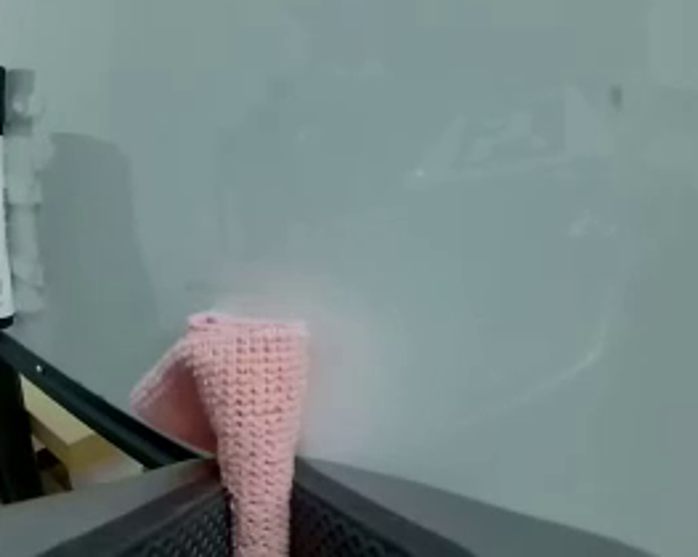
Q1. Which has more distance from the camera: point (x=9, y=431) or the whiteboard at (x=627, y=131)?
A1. Point (x=9, y=431).

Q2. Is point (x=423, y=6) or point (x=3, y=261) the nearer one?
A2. Point (x=423, y=6).

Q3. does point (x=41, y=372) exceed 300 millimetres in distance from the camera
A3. No.

